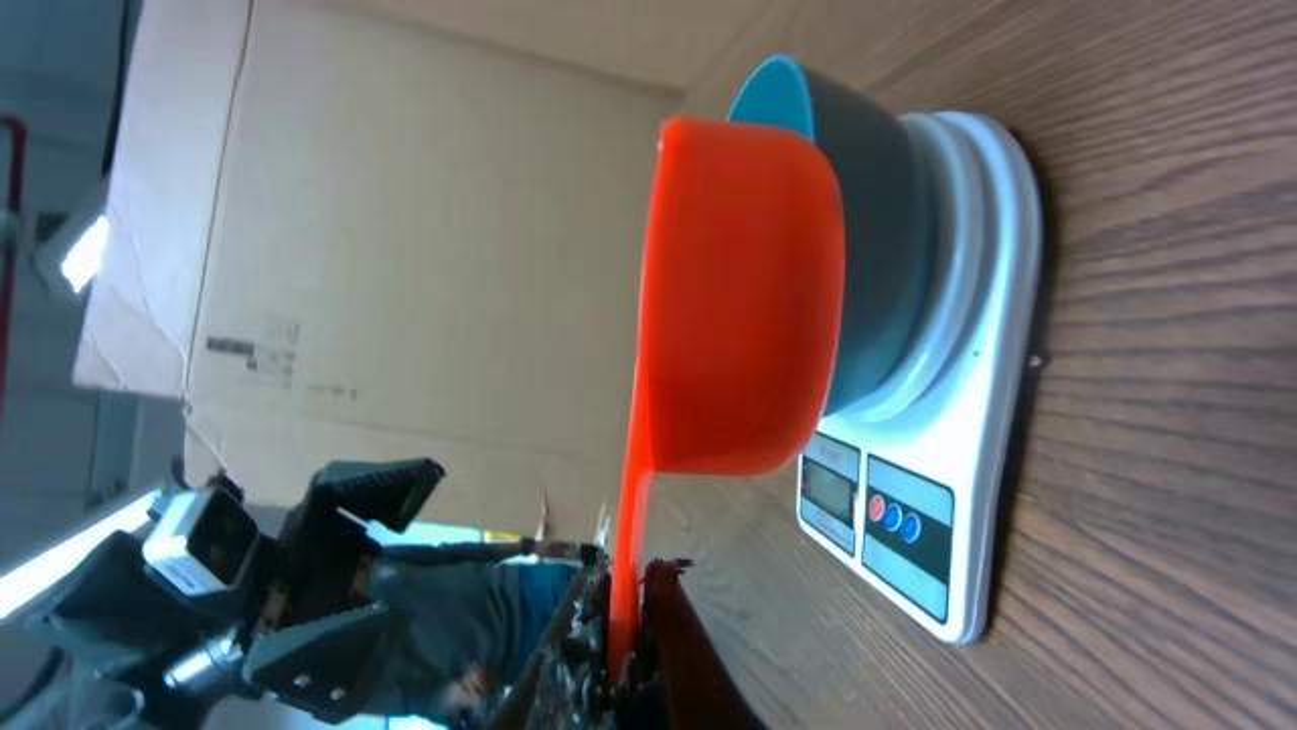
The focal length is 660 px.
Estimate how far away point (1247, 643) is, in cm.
16.9
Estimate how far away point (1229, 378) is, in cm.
18.2
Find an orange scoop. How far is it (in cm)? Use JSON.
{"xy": [744, 242], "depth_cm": 9.4}
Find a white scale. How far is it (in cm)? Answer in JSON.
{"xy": [902, 457], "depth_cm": 28.8}
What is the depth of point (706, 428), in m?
0.097
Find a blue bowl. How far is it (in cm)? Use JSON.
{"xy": [880, 333], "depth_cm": 24.7}
